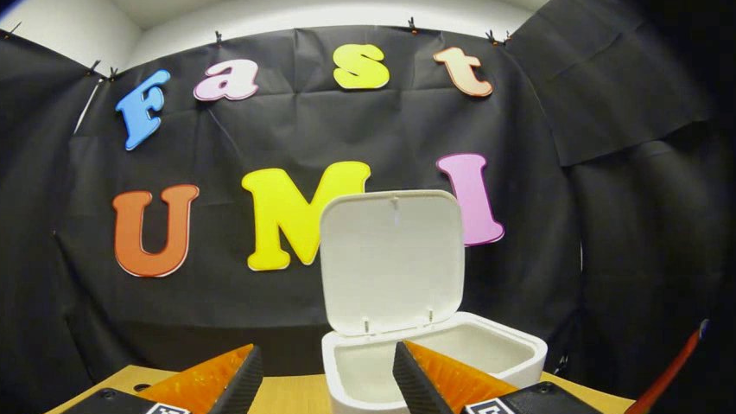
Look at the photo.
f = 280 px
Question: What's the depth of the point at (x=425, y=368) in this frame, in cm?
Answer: 10.9 centimetres.

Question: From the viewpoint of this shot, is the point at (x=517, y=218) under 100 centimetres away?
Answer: Yes.

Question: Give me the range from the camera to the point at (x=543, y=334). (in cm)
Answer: 65.3 centimetres.

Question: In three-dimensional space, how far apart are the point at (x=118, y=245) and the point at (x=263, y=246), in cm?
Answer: 43.5 centimetres.

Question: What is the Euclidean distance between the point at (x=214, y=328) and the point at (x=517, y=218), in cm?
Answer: 88.4 centimetres.

